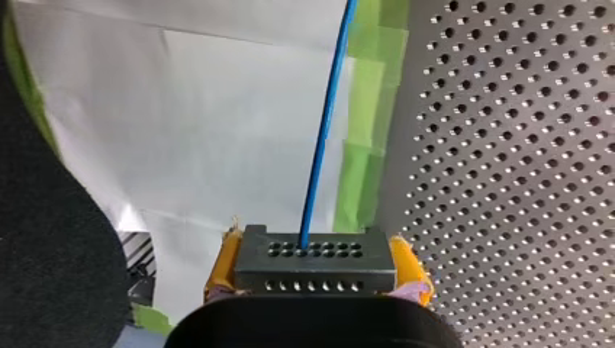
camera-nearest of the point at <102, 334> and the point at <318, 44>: the point at <318, 44>
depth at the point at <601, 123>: 0.345 metres
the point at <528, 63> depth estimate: 0.343 metres
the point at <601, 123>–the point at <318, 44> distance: 0.238 metres
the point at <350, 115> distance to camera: 0.407 metres
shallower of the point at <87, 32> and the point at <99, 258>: the point at <87, 32>
